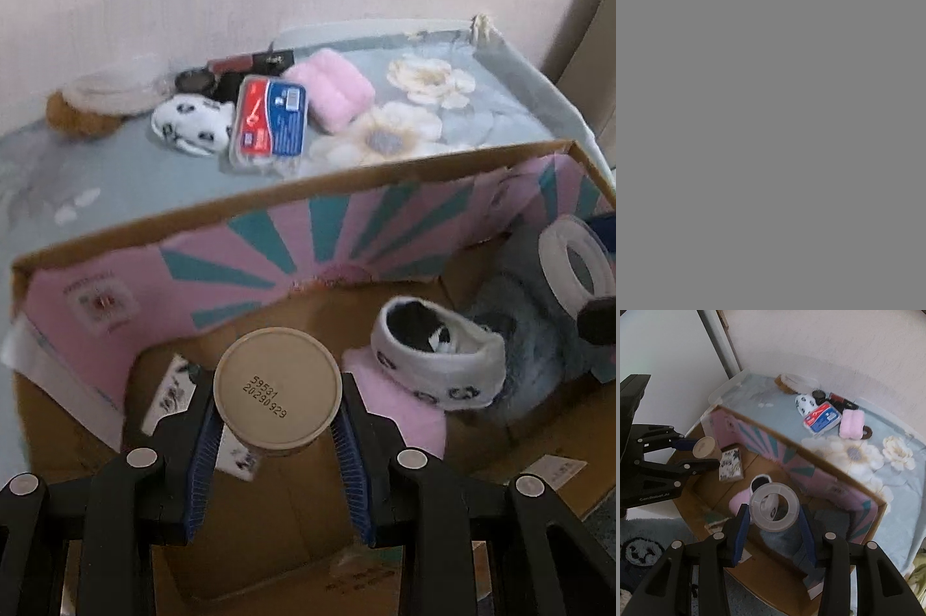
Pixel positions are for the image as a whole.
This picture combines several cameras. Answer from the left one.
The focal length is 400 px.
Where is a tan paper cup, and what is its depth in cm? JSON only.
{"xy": [277, 383], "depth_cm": 10.5}
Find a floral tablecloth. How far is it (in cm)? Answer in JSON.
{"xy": [18, 192], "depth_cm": 26.4}
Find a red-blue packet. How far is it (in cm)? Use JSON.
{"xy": [271, 118], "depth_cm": 27.6}
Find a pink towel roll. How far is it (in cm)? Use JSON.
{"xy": [332, 94], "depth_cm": 30.1}
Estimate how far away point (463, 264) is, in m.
0.266
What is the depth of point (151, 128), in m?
0.301
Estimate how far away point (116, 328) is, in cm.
19.4
